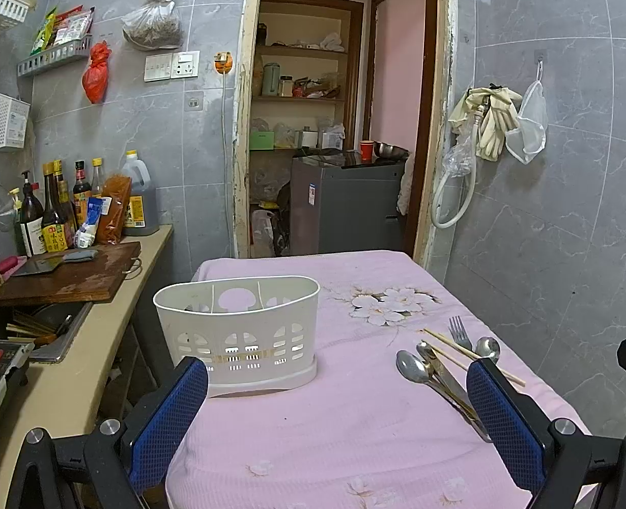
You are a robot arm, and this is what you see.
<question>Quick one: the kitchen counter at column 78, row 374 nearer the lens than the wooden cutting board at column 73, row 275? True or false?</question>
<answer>True.</answer>
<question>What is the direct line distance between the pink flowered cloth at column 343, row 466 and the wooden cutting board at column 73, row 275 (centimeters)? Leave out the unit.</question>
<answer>63.8</answer>
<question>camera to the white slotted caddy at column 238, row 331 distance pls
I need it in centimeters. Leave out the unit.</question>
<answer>31.4</answer>
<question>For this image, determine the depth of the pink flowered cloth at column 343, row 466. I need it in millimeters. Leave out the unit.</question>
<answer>258</answer>
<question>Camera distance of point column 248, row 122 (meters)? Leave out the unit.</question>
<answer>0.900</answer>
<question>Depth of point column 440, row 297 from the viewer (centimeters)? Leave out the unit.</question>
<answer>58.7</answer>
